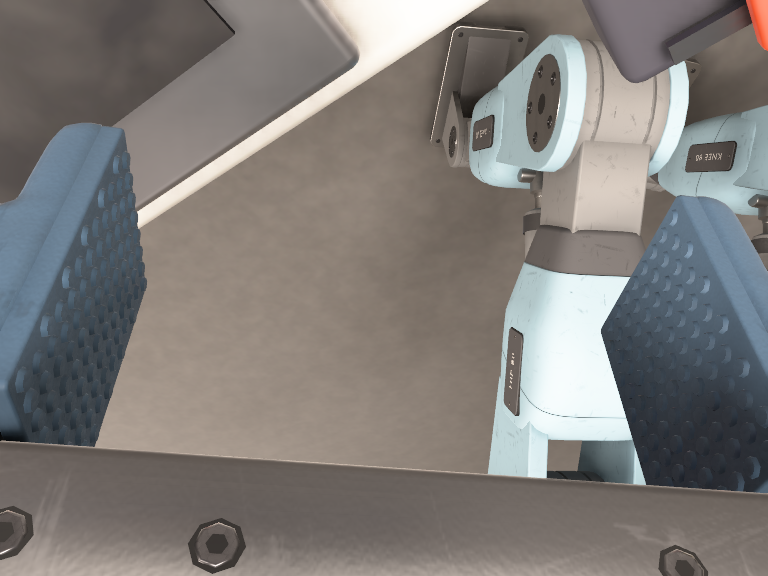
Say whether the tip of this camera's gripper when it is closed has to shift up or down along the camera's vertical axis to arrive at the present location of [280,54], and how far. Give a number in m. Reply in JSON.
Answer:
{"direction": "up", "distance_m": 0.103}

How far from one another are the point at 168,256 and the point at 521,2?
83.5 centimetres

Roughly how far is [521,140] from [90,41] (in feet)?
1.672

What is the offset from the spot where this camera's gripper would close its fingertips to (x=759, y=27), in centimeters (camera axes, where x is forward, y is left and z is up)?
(14.3, -14.7, 9.5)

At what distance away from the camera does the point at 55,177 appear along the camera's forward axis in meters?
0.100

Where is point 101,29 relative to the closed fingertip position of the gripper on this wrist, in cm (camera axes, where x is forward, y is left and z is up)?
(18.3, 13.0, 10.9)

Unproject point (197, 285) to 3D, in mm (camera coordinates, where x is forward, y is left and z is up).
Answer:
(1492, 402, 5)

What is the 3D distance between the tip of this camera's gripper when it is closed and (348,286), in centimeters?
139.8

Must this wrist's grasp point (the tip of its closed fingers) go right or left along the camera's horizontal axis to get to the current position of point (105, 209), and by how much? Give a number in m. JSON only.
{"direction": "left", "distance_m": 0.045}

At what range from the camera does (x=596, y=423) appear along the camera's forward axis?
647 millimetres

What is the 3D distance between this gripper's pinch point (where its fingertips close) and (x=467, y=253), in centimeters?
135.9

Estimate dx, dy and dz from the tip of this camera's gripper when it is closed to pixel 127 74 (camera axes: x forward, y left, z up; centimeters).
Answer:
(19.9, 12.5, 9.3)

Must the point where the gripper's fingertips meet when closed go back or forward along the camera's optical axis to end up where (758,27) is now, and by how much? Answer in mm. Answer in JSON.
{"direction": "forward", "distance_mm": 144}

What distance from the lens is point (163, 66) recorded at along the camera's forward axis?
1.078ft

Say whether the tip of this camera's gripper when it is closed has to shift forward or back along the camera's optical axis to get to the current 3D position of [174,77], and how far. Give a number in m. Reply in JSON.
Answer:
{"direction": "forward", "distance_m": 0.202}

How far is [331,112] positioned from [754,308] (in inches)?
45.24

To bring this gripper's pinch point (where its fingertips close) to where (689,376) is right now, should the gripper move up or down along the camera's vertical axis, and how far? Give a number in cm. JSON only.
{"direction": "down", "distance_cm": 2.3}

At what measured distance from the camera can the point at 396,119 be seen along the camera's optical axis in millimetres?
1221

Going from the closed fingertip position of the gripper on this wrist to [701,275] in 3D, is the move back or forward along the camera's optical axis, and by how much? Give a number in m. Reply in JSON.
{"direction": "back", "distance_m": 0.018}

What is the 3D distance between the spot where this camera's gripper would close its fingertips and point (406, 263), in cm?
135.7
